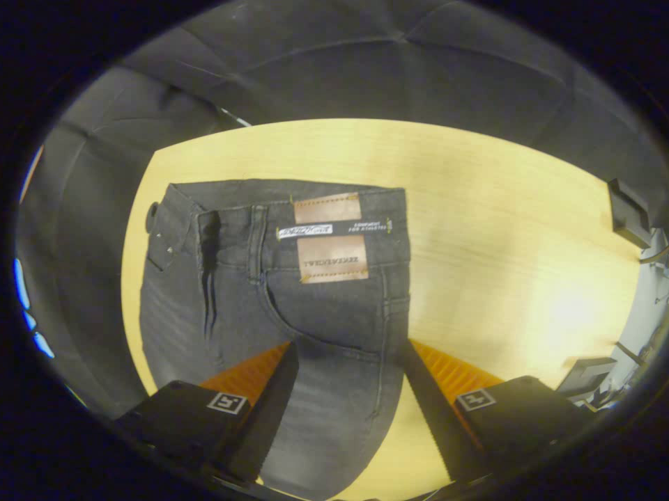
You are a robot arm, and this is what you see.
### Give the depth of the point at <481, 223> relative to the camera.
I'd estimate 13.4 centimeters.

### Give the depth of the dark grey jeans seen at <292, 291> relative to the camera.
I'd estimate 16.5 centimeters.

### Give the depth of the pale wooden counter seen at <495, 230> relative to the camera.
I'd estimate 13.0 centimeters.

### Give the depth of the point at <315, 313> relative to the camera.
I'd estimate 16.0 centimeters.

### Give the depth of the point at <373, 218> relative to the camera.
I'd estimate 15.0 centimeters.

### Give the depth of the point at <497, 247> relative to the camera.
I'd estimate 12.9 centimeters.

